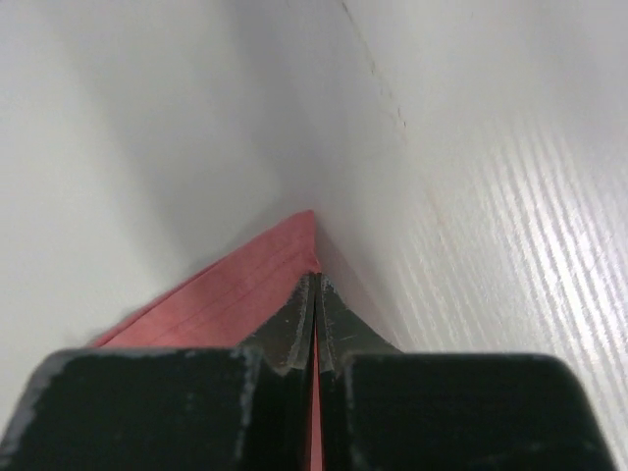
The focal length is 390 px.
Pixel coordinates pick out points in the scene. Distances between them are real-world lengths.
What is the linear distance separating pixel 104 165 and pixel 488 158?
19.6cm

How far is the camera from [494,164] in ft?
0.504

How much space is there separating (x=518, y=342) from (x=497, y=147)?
8.6 cm

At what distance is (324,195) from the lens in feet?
0.571

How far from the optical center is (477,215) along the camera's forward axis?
160 mm

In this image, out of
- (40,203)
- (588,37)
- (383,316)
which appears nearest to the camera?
(588,37)

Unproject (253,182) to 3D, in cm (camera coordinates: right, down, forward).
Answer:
(-3.2, -2.7, 18.1)

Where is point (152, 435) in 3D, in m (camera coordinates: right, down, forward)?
(-0.012, 0.014, 0.027)

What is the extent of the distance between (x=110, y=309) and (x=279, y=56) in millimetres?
176

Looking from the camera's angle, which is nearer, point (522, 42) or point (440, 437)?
point (440, 437)

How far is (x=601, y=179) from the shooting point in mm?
142

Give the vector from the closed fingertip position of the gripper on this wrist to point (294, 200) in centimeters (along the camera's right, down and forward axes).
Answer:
(-1.1, -3.5, 2.8)

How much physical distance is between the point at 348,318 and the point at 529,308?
105 millimetres

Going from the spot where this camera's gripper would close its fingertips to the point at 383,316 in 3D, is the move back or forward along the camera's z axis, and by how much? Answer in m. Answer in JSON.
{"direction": "forward", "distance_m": 0.029}

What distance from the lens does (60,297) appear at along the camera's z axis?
23.5 centimetres

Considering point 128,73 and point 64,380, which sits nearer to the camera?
point 64,380

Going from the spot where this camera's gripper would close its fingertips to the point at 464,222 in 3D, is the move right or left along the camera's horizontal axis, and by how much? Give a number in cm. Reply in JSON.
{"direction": "right", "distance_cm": 6.3}

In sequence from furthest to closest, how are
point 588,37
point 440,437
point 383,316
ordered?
point 383,316 > point 588,37 > point 440,437

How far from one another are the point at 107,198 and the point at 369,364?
0.220 metres

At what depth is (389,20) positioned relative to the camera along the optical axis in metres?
0.152

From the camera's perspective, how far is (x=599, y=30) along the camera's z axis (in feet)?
0.439

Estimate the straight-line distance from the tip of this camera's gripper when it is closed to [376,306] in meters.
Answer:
0.043

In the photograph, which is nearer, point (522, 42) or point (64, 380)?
point (64, 380)

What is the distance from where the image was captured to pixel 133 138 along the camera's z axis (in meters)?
0.195

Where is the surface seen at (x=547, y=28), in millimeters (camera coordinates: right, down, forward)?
(85, -79, 138)

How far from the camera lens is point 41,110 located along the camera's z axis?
0.679 ft

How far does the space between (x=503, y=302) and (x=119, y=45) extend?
22.2 centimetres
